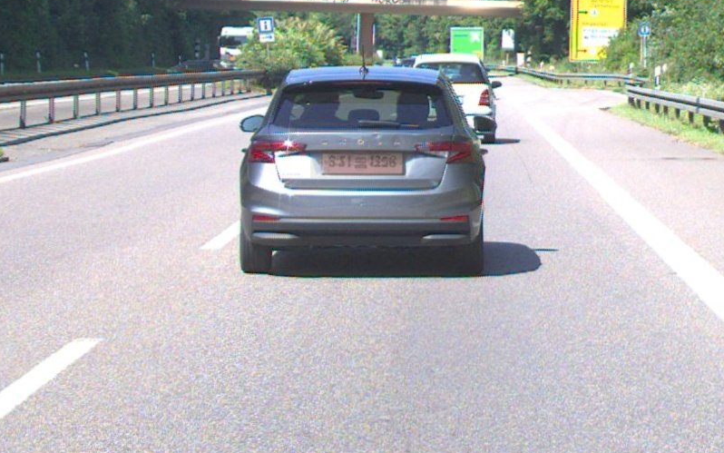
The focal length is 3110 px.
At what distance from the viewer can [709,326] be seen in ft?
57.6

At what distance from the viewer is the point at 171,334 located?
1697cm

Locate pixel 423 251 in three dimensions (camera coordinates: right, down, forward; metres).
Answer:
(0.40, 0.16, 20.16)

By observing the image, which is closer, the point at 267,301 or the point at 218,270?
the point at 267,301

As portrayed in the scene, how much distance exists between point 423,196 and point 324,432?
7.69 meters

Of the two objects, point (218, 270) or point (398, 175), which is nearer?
point (398, 175)

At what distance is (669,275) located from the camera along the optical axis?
69.9ft

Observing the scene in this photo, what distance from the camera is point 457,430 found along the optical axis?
498 inches

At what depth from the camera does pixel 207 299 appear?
62.8ft

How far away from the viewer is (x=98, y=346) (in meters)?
16.2

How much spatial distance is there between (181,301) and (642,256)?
17.2 ft

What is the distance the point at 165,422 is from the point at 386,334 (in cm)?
412

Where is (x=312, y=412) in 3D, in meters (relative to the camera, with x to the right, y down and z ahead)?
(-0.21, 0.79, 13.37)

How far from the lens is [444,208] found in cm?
2007

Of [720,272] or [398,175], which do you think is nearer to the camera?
[398,175]

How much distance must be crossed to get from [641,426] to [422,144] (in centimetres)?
748

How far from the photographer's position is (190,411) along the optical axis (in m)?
13.3

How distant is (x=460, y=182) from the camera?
20.2m

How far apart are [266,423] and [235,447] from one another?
0.90 m

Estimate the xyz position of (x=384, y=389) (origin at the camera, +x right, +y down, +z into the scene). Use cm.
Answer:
(10, 74, 1426)

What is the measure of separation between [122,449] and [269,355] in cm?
391
